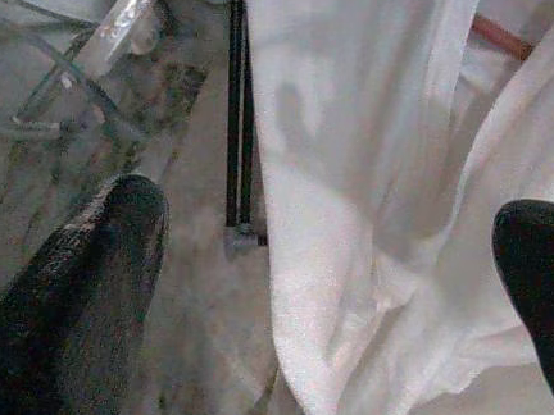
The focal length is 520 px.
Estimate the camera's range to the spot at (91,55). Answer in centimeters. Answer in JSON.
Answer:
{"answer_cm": 87.5}
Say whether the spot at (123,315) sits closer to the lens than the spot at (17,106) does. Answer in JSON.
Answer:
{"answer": true}
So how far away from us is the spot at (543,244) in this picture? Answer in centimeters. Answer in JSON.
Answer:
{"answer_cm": 8.4}
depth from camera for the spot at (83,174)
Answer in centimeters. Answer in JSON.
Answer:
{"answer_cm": 94.1}
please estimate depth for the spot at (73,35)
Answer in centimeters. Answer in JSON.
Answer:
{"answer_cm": 115.5}
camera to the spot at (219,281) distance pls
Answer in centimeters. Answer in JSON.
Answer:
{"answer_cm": 83.6}
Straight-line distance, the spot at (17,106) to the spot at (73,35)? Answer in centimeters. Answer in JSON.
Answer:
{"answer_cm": 23.9}
